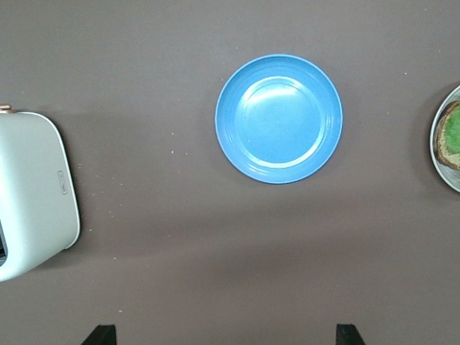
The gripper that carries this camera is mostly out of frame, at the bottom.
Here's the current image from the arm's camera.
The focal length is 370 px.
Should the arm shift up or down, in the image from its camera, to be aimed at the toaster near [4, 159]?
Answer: It has to go up to point at the toaster near [4, 159].
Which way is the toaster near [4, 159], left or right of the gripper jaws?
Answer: Hmm, left.
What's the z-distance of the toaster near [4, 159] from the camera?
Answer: Around 46.3 cm.
